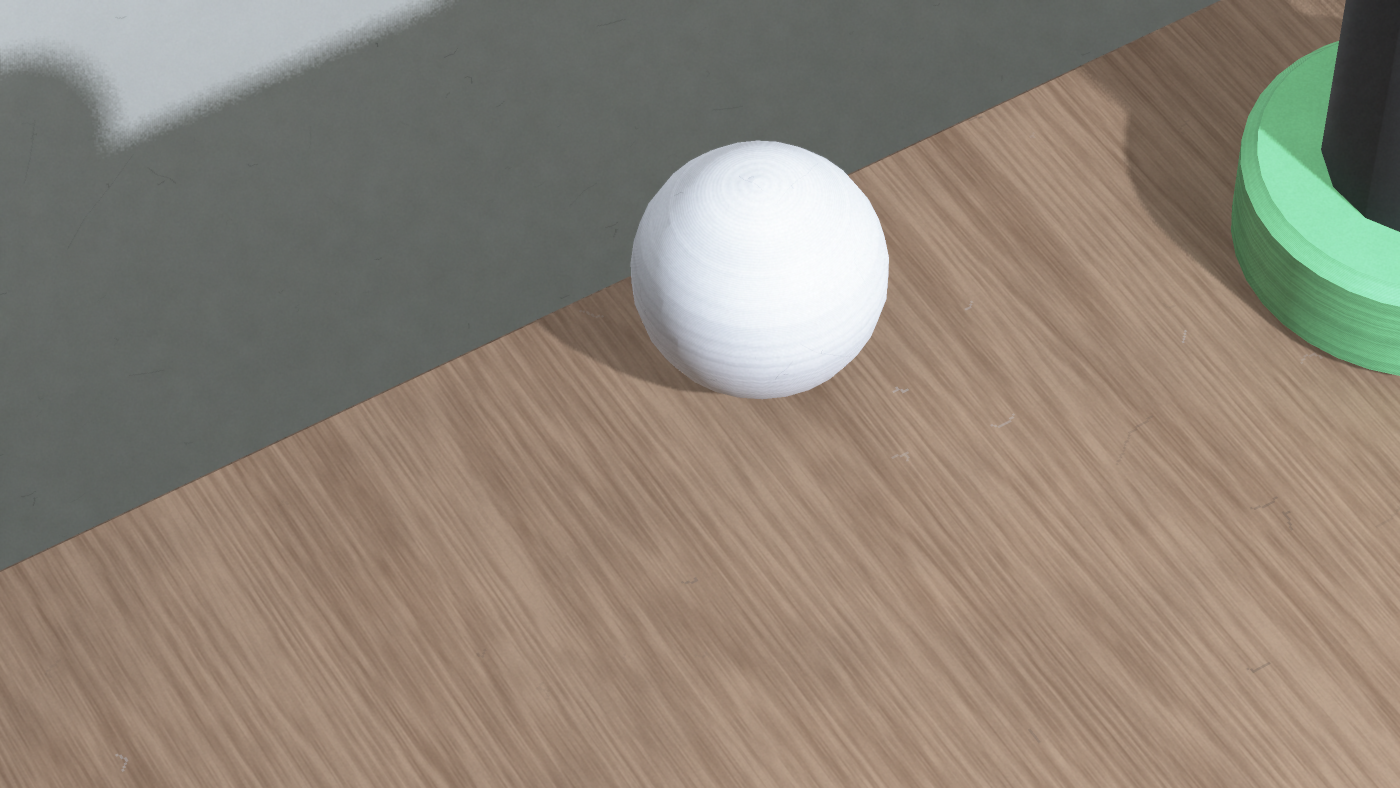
Q: Tell me if point (716, 325) is beyond 40 centimeters from the camera. Write 1 for yes and 0 for no.
A: 1
Q: how far away is the ball at pixel (759, 270) from point (600, 281)
Measure in centimetres. Tell me briefly.
A: Straight line: 65.6 centimeters.
Q: Need depth of the ball at pixel (759, 270) from the camera. Measure in centimetres. Tell me briefly.
A: Depth: 94.0 centimeters.
